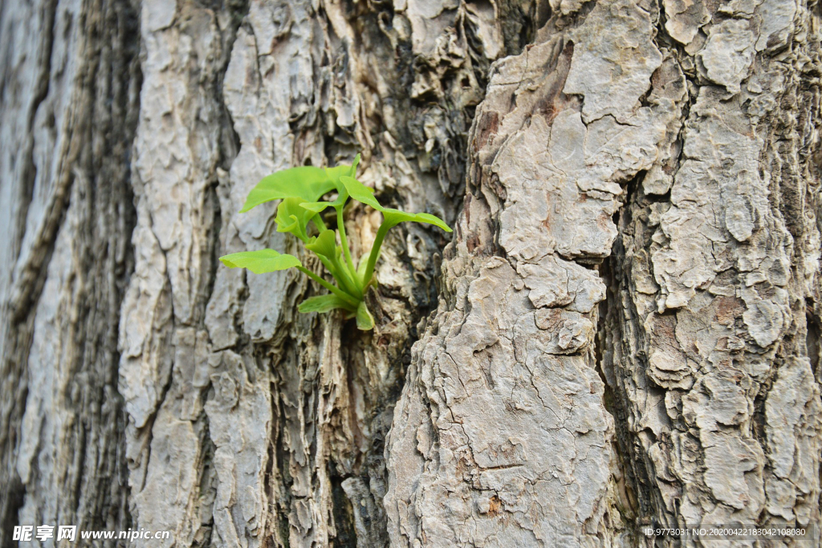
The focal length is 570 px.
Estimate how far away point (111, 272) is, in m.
0.264
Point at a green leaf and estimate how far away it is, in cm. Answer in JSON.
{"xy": [388, 211], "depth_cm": 20.7}
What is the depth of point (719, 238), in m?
0.204
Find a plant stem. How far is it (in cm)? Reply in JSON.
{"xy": [344, 239], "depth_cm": 22.2}
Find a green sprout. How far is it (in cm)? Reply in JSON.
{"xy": [324, 240], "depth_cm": 20.8}
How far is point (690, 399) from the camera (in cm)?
19.3
